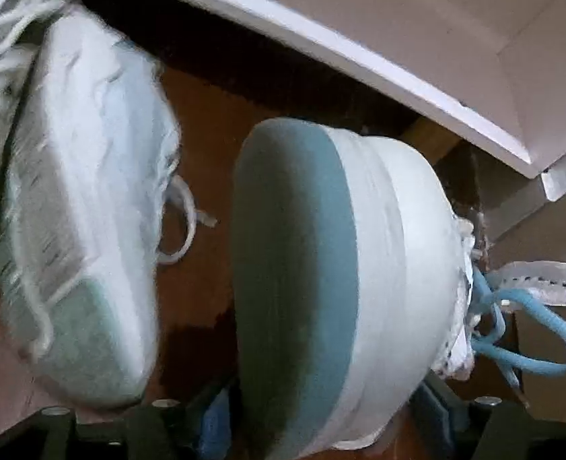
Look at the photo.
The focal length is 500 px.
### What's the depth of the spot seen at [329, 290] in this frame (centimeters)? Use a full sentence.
The spot seen at [329, 290] lies at roughly 9.3 cm from the camera.

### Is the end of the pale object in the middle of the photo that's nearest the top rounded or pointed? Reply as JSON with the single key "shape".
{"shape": "rounded"}

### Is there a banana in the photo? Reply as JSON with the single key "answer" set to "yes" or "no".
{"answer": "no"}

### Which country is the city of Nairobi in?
Kenya

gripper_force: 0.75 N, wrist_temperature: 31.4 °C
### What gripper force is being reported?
0.75 N

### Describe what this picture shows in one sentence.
Two pale, shoe-like objects with bluish-grey parts sit on a dark brown surface beneath a light-coloured shelf or frame, with a blue cord at the right and dark gripper parts along the bottom edge.

